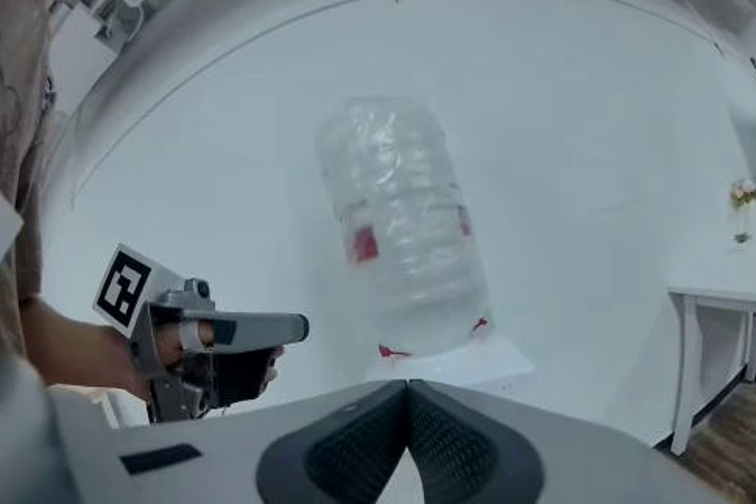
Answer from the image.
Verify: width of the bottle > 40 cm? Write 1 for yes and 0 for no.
0
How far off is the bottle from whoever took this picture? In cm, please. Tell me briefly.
37.3 cm from the camera.
